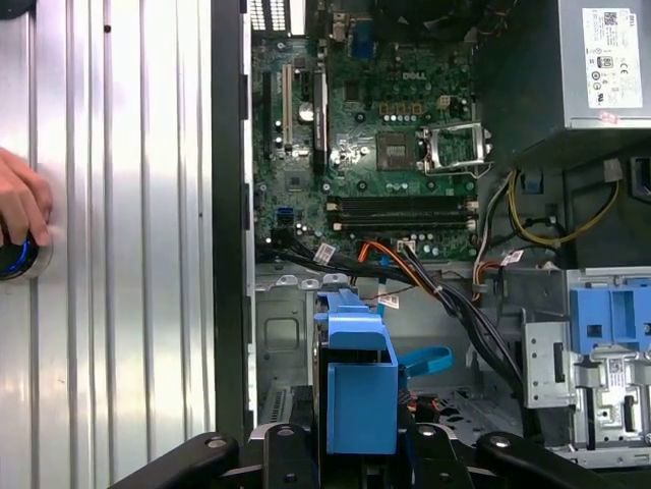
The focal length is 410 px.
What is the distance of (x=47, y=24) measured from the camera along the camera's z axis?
1.449ft

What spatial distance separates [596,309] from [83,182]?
1.610 ft

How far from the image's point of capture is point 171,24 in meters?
0.45

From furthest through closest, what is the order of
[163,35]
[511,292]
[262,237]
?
1. [163,35]
2. [262,237]
3. [511,292]

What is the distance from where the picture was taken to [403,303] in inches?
17.57

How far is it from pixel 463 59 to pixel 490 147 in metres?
0.11

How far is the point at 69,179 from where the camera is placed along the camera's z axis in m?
0.43

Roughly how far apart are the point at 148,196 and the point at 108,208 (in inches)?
1.75

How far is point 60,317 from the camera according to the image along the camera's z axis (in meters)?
0.43

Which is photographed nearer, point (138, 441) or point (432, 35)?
point (432, 35)

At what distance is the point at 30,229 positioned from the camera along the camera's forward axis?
0.40m

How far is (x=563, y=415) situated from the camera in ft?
0.96

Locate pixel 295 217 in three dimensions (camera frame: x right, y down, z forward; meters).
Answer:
(-0.029, -0.033, 0.425)

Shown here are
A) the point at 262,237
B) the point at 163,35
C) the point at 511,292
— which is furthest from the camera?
the point at 163,35

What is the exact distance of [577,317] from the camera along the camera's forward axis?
0.923ft

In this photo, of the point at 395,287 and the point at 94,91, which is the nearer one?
the point at 395,287

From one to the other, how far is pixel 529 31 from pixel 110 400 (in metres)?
0.54

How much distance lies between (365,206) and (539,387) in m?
0.23

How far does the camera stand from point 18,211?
15.12 inches

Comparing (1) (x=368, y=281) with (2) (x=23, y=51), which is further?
(2) (x=23, y=51)

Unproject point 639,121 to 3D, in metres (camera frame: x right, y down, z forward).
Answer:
(0.239, -0.096, 0.302)

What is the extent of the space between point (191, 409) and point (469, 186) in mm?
382

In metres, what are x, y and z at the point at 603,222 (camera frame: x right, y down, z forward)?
(0.272, -0.026, 0.388)
